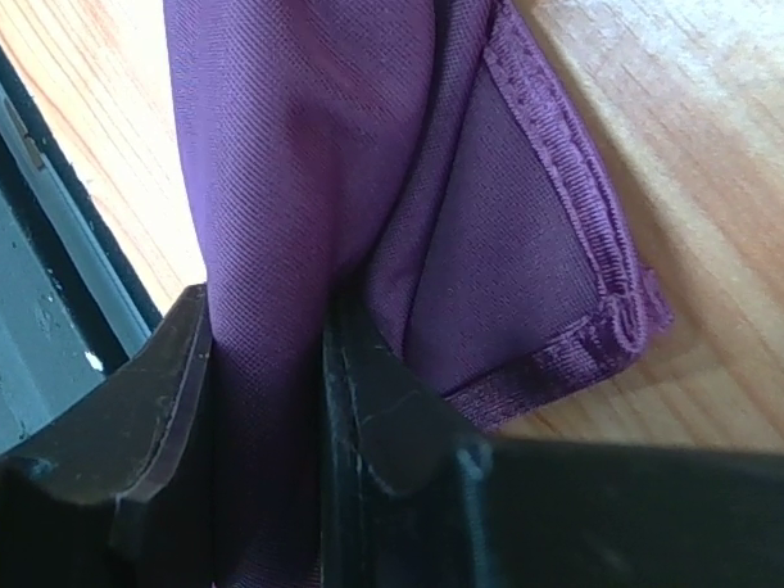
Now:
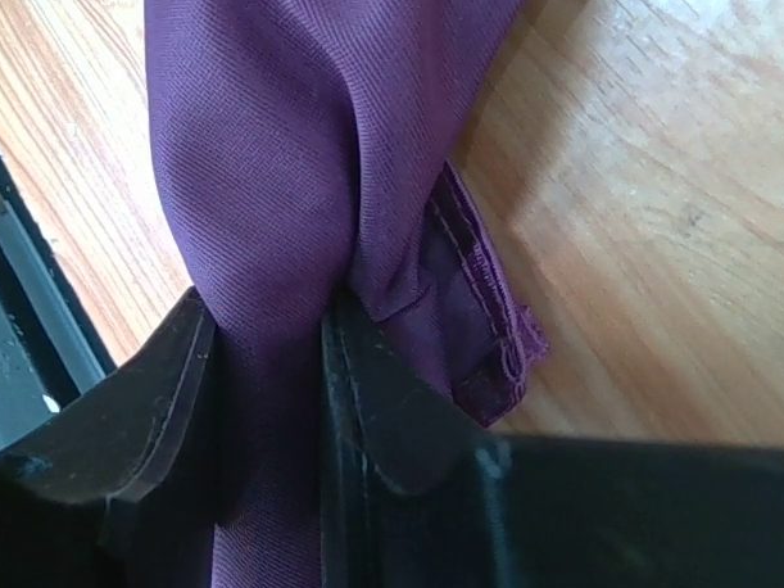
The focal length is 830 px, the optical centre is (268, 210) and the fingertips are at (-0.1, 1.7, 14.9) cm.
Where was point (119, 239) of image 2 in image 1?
[157, 169]
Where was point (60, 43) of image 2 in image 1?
out of view
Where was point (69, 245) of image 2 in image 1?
[106, 184]
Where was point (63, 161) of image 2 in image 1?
[95, 90]
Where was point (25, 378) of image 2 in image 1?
[65, 335]
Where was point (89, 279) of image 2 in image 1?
[126, 217]
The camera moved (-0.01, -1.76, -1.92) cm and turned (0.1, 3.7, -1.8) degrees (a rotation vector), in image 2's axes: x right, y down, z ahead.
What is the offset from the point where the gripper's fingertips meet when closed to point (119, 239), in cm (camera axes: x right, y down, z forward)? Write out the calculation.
Match in image 1: (157, 169)
Lens distortion: small
Corrected for the turn = (157, 169) rotated by (-0.1, -3.7, 1.8) degrees = (103, 166)
Shift in y = 166 − 239 = -73 px
Pixels from centre = 166 − 210 = -44 px
Depth = (focal length × move down − pixels from centre × move ahead) ÷ shift = (830 × (-1.76) − (-44) × (-1.92)) ÷ (-73) = (-1460.8 − 84.48) ÷ (-73) = -1545.28 ÷ (-73) = 21.2 cm
Right of the camera = (x − centre x) × depth ÷ focal length = (119 − 268) × 21.2 ÷ 830 = -3.8 cm
Down from the camera = (y − centre y) × depth ÷ focal length = (239 − 210) × 21.2 ÷ 830 = 0.7 cm
Offset = (right, down, depth) − fingertips = (-3.8, 0.7, 21.2) − (-0.1, 1.7, 14.9) = (-3.7, -1.0, 6.3) cm
Is that point where the fingertips would close? no
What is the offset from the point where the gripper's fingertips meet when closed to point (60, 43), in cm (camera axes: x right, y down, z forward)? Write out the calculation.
Match in image 1: out of view, so can't triangulate
Depth by eye ≈ 21.2 cm
Right of the camera = (x − centre x) × depth ÷ focal length = (60 − 268) × 21.2 ÷ 830 = -5.3 cm
Down from the camera = (y − centre y) × depth ÷ focal length = (43 − 210) × 21.2 ÷ 830 = -4.3 cm
Offset = (right, down, depth) − fingertips = (-5.3, -4.3, 21.2) − (-0.1, 1.7, 14.9) = (-5.2, -6.0, 6.3) cm
Is that point where the fingertips would close? no
